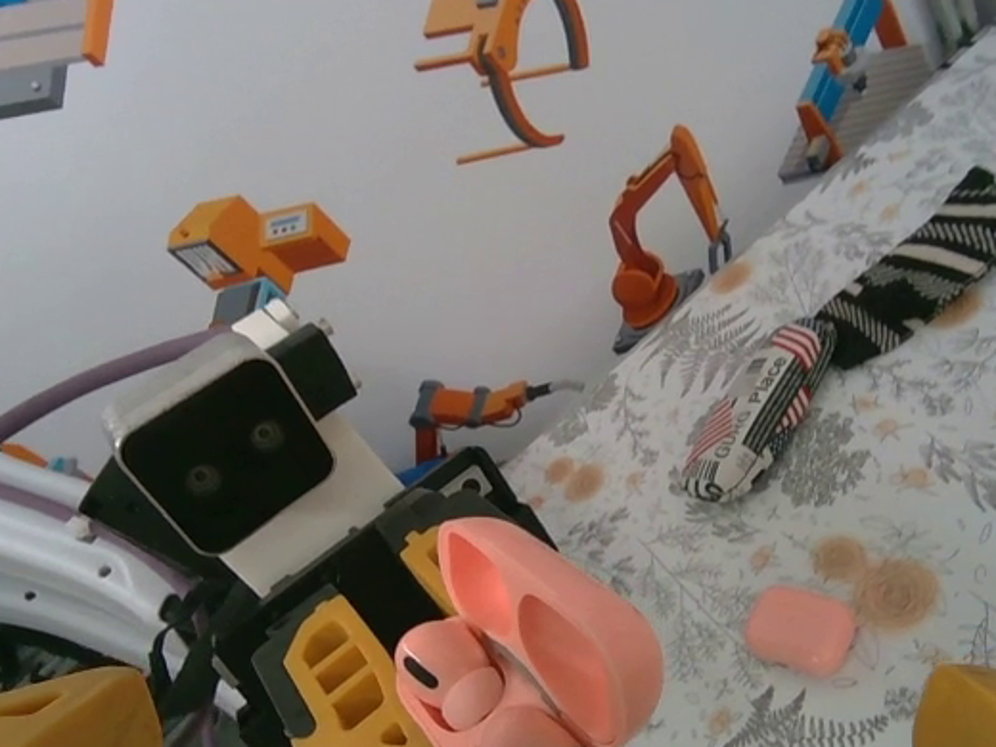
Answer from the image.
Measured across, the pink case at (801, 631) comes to 2.2 inches.
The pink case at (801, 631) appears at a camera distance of 16.4 inches.
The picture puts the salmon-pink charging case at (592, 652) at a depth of 4.3 inches.
